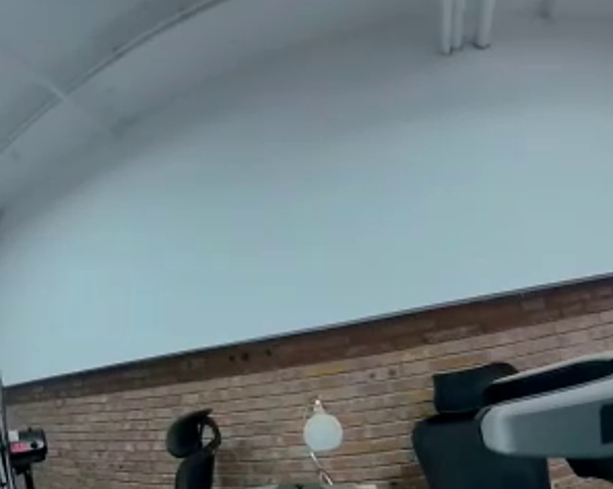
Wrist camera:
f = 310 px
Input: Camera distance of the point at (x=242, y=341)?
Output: 125.8 cm
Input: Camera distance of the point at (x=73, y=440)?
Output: 144.2 cm
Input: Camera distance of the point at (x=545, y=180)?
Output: 120.0 cm
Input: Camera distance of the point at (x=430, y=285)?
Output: 115.5 cm
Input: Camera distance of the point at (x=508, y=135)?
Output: 131.5 cm
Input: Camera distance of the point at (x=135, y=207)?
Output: 172.9 cm
